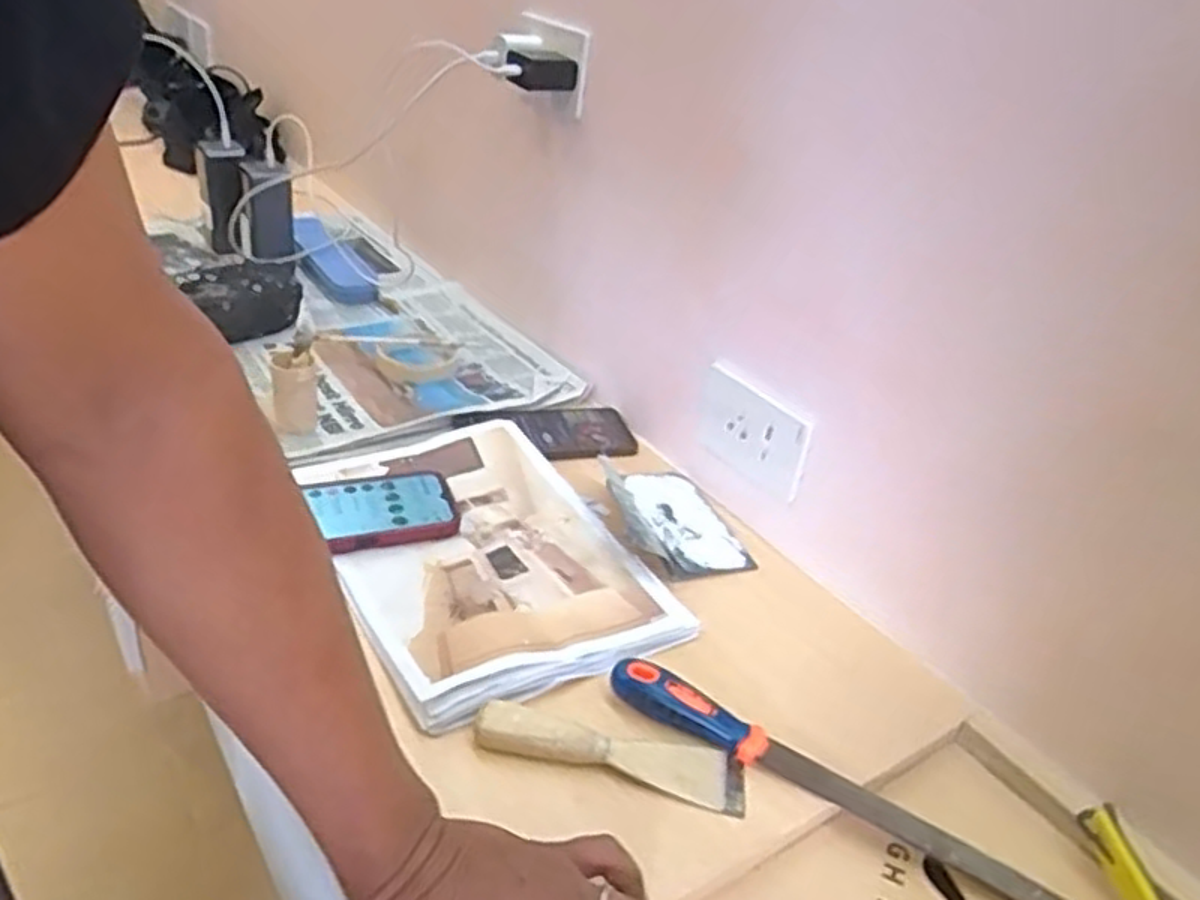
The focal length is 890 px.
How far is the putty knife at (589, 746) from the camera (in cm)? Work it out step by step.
Opposite edges: (477, 715), (744, 788)
Physical span across the line of sight ≈ 16.8 cm
Apparent span = √((744 - 477)² + (788 - 715)²) = 277 px
Depth = focal length × physical span / apparent span = 890 × 16.8 / 277 = 54.0 cm
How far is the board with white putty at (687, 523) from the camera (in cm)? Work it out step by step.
Opposite edges: (599, 459), (755, 566)
Physical span across the line of sight ≈ 16.3 cm
Apparent span = √((755 - 599)² + (566 - 459)²) = 189 px
Depth = focal length × physical span / apparent span = 890 × 16.3 / 189 = 76.8 cm
